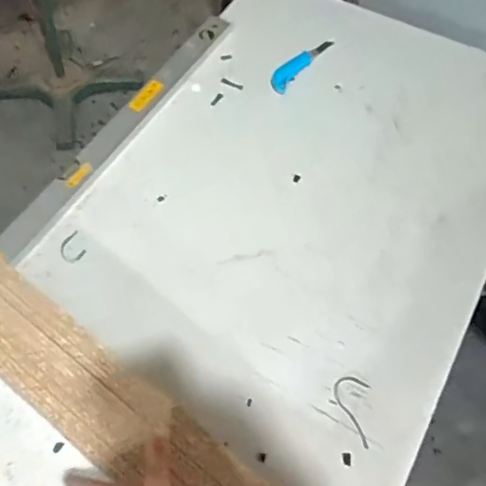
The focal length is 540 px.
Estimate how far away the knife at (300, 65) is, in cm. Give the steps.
Edge pixels: (275, 92), (327, 40)
Real size across the view ≈ 14.9 cm
Apparent size = √((327 - 275)² + (92 - 40)²) = 74 px
Depth = focal length × real size / apparent size = 540 × 14.9 / 74 = 108.7 cm
